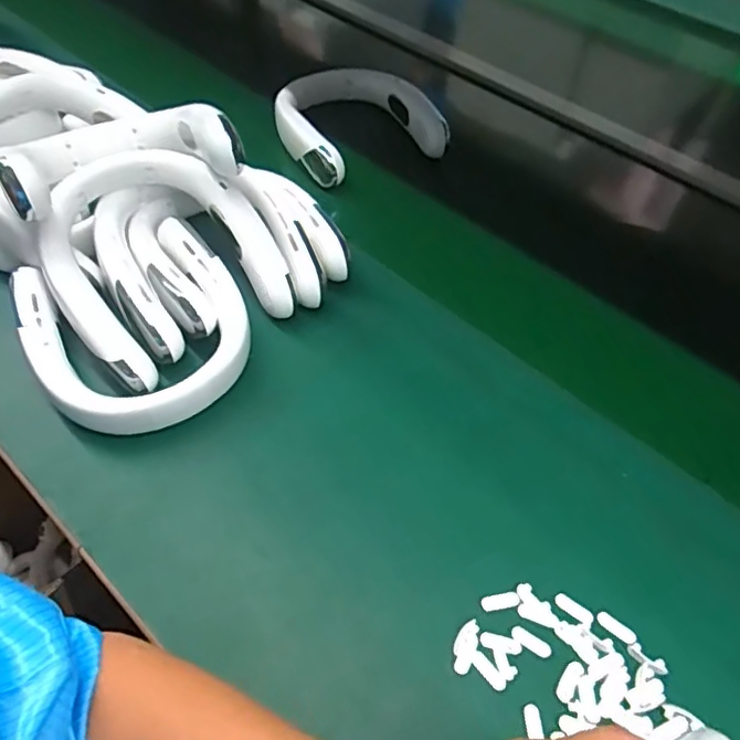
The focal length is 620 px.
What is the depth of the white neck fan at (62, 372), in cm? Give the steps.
Edges: (18, 335), (249, 335)
Actual span ~ 20.8 cm
Span in the image = 249 - 18 = 231 px
Distance from the camera = focal length * actual span / span in the image = 620 * 20.8 / 231 = 55.8 cm
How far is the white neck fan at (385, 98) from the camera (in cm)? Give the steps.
Edges: (275, 128), (449, 128)
Actual span ~ 22.5 cm
Span in the image = 449 - 275 = 174 px
Distance from the camera = focal length * actual span / span in the image = 620 * 22.5 / 174 = 80.2 cm
